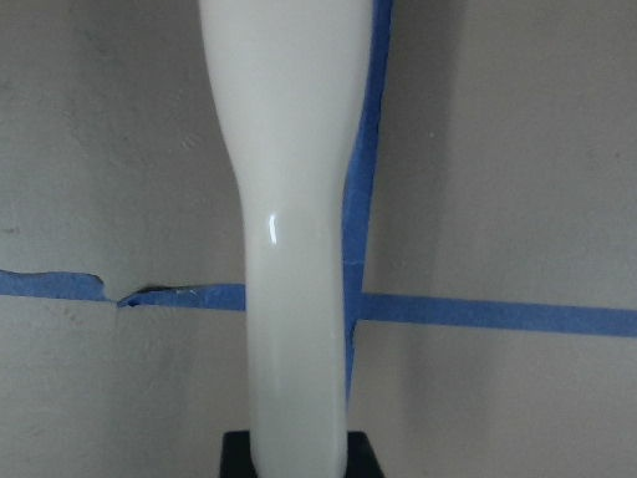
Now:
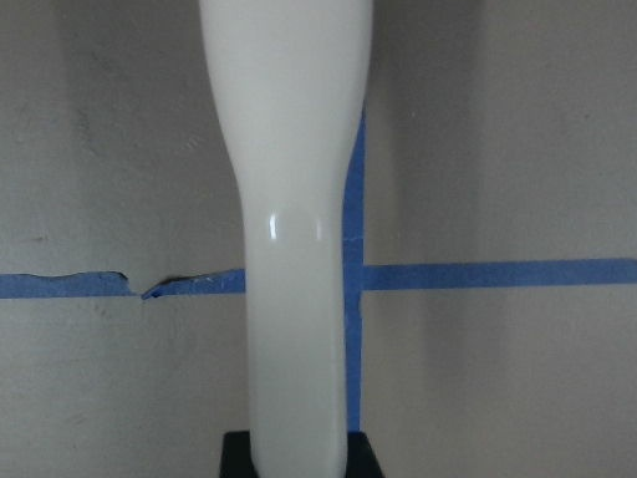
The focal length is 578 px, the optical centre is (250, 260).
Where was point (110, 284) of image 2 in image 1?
[83, 287]
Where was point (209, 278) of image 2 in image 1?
[193, 290]
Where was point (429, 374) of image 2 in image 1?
[421, 415]
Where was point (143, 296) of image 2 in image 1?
[119, 304]
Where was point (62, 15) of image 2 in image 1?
out of view
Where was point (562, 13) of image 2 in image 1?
[603, 40]
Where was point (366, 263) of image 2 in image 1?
[365, 290]
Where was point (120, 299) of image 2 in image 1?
[92, 304]
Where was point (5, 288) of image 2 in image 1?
out of view
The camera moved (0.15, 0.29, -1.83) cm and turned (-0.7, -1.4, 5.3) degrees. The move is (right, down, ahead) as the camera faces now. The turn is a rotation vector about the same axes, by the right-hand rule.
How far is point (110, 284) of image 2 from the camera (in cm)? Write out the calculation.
In image 1: (83, 287)
Lens distortion: small
With the camera's turn undone = (83, 287) rotated by (0.7, 1.4, -5.3) degrees = (101, 294)
Parallax in y = 294 - 284 = 10 px
Pixels from centre = 294 - 260 = 34 px
Depth = (focal length * move down - pixels from centre * move ahead) / parallax = (578 * 0.29 - 34 * (-1.83)) / 10 = (167.62 - (-62.22)) / 10 = 229.84 / 10 = 23.0 cm
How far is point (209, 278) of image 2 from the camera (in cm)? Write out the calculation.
In image 1: (193, 290)
Lens distortion: small
With the camera's turn undone = (193, 290) rotated by (0.7, 1.4, -5.3) degrees = (210, 287)
Parallax in y = 287 - 278 = 9 px, too small to triangulate
Estimated depth ~ 21.9 cm
